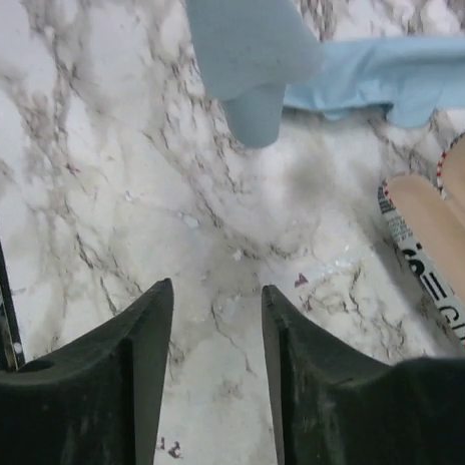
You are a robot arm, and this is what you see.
[request] Test item: indicate whether the light blue cloth at pixel (407, 75) is located left or right of the gripper.
[reply] right
[request] How far from the camera would you say the light blue cloth at pixel (407, 75) is?
[reply] 25.8 centimeters
